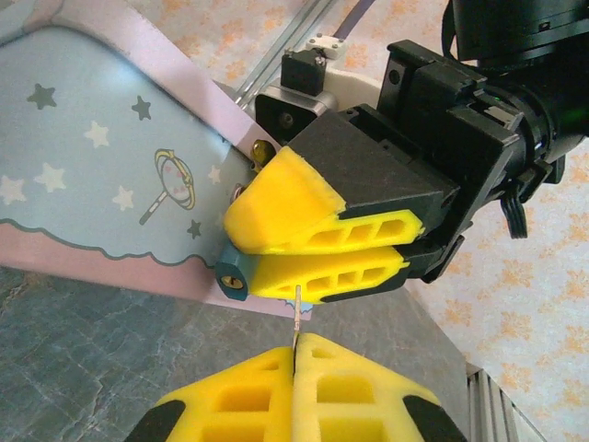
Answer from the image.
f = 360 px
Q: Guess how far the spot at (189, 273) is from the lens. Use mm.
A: 121 mm
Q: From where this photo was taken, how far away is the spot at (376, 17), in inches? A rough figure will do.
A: 27 in
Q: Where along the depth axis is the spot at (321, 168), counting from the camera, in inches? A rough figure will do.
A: 5 in
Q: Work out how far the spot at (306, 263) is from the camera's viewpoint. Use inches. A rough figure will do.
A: 5 in
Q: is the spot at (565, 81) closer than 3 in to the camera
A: No
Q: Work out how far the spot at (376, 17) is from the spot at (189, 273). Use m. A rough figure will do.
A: 0.72 m
